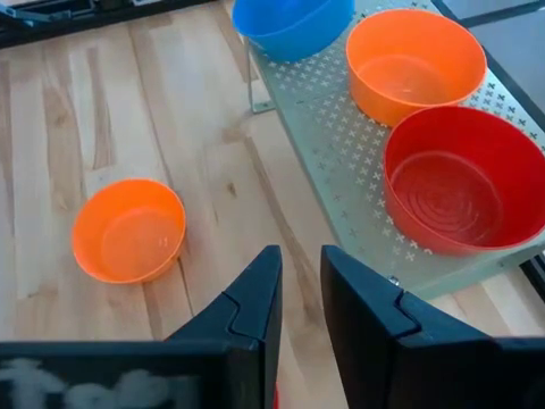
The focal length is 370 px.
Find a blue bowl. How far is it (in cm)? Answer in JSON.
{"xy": [292, 27], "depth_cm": 31.8}
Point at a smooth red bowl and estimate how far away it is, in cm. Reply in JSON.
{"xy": [471, 192], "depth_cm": 30.1}
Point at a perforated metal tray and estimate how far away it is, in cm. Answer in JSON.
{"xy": [337, 138], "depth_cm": 33.4}
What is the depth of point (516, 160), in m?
0.281
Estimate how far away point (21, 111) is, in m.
0.524
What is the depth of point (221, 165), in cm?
48.1
